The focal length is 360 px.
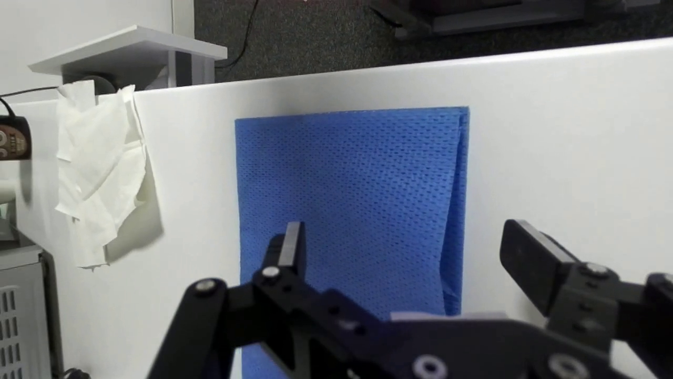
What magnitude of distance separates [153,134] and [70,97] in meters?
0.248

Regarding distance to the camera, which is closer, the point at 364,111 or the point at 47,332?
the point at 364,111

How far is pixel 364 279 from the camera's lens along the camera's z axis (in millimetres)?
240

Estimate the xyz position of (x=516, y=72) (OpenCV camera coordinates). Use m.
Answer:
(0.091, -0.057, 0.177)

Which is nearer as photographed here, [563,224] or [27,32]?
[563,224]

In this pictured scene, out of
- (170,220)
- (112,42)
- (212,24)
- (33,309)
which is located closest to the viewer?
(170,220)

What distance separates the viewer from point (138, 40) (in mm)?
551

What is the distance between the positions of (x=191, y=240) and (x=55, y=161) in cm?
42.9

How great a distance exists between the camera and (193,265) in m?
0.377

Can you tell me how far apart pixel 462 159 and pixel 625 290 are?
10.2 centimetres

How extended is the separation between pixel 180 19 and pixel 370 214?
197.8cm

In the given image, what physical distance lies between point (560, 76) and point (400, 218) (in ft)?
0.346

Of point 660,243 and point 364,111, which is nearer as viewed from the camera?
point 660,243

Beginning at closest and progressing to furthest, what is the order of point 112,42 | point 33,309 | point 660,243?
point 660,243, point 112,42, point 33,309

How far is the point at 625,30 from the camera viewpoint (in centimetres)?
83.6

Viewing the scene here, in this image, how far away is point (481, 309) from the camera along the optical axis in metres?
0.197

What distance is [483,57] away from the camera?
0.186 metres

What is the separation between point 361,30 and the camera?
1.262m

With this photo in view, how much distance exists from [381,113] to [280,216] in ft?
0.379

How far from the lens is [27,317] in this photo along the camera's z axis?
0.658 meters

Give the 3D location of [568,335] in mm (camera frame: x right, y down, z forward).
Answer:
(53, 33, 81)

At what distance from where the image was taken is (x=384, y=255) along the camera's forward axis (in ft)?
0.744

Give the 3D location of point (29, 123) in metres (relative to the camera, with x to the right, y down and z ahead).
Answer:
(-0.586, -0.126, 0.700)
